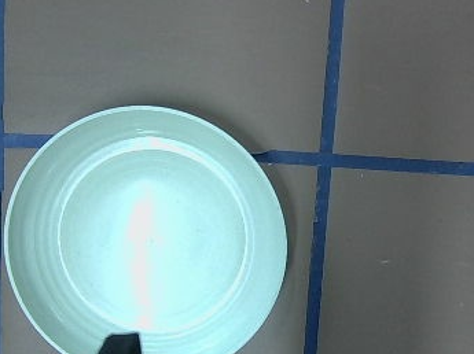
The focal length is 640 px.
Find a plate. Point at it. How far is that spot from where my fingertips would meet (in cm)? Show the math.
Where the fingertips would meet: pixel (334, 345), depth ≈ 15.9 cm
Plate: pixel (144, 220), depth ≈ 47.1 cm
Forward = object depth − fingertip depth = 47.1 − 15.9 = 31.2 cm
Right of the fingertips ≈ -11.6 cm
Down from the fingertips ≈ -1.6 cm
Total distance = √(forward² + right² + down²) = √(31.2² + (-11.6)² + (-1.6)²) = 33.3 cm
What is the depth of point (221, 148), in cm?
45.2
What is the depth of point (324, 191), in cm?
47.6
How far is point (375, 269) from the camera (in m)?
0.485
